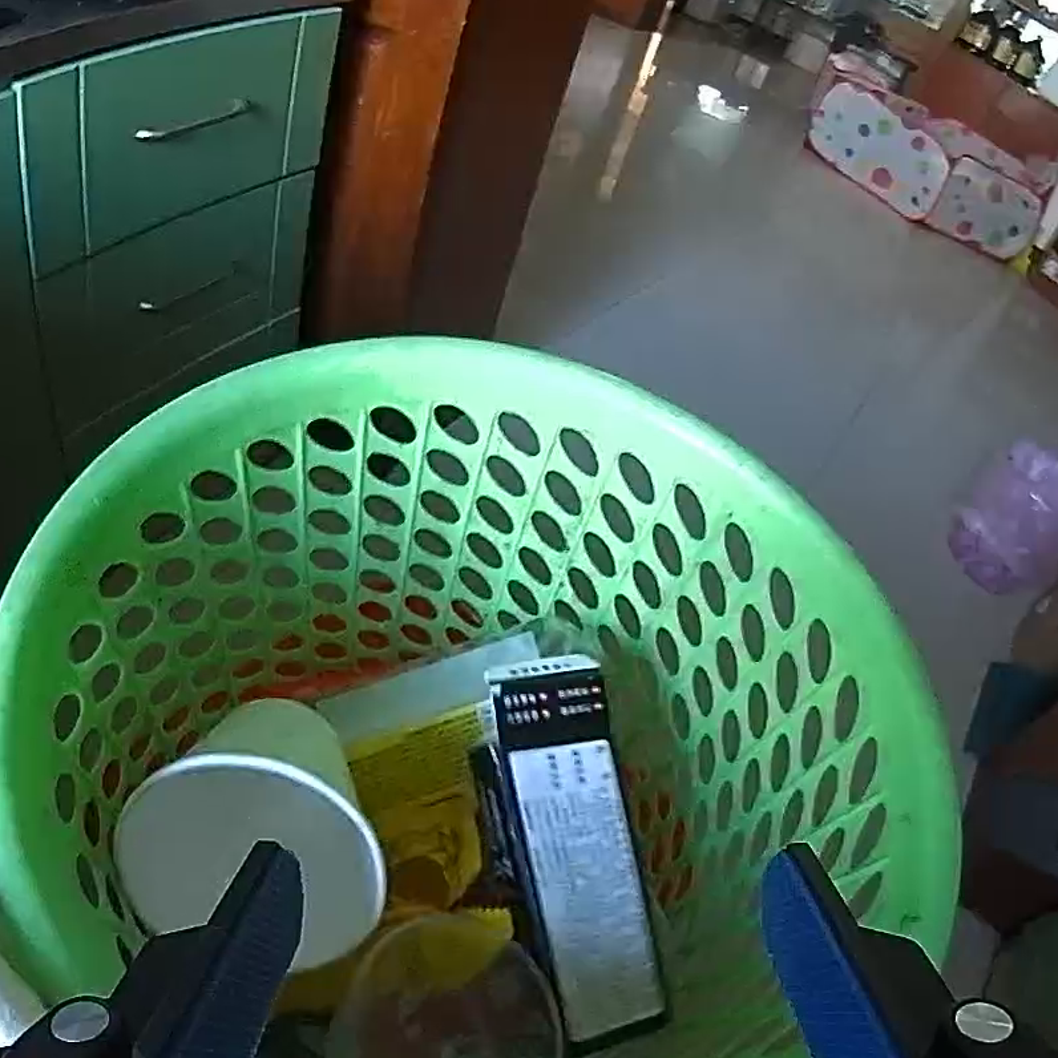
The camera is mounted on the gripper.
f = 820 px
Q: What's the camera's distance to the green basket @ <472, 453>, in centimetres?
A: 30.2 centimetres
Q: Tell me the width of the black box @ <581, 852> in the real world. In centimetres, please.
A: 4.3 centimetres
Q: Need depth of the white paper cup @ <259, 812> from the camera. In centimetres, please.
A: 20.8 centimetres
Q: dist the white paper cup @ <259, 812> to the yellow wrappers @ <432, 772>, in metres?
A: 0.097 metres
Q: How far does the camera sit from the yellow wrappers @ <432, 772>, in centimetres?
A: 29.8 centimetres
